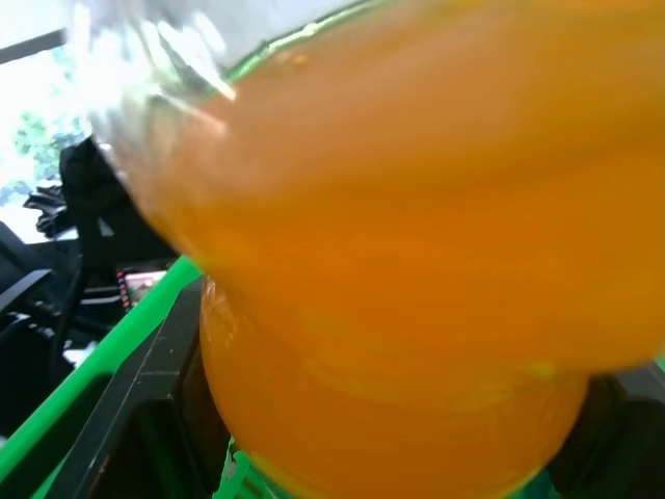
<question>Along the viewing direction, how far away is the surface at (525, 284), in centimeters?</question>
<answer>7.9 cm</answer>
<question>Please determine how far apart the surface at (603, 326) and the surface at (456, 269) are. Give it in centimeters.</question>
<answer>2.9 cm</answer>
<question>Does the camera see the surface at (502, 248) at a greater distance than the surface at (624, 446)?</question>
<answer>yep</answer>
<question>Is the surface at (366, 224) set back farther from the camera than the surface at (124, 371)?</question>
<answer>yep</answer>
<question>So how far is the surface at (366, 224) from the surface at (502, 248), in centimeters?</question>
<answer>3.0 cm</answer>
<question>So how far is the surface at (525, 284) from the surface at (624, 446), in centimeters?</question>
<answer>3.0 cm</answer>
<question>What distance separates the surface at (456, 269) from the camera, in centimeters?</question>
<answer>8.4 cm</answer>
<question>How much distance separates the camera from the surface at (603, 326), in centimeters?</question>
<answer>7.6 cm</answer>
